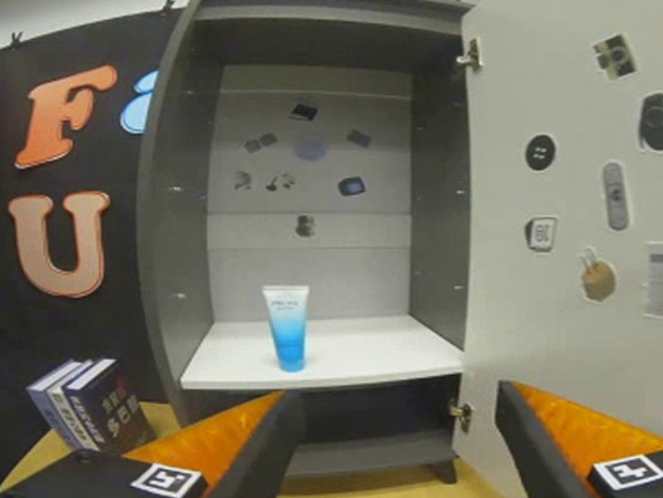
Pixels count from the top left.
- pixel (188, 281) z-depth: 0.546 m.
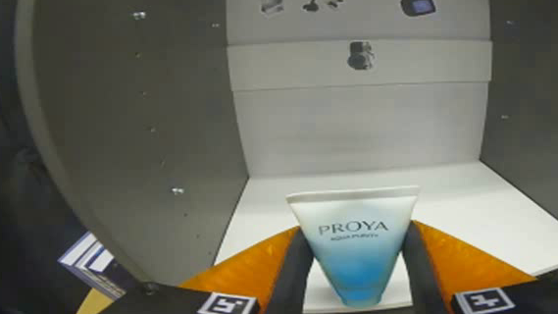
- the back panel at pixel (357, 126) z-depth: 0.436 m.
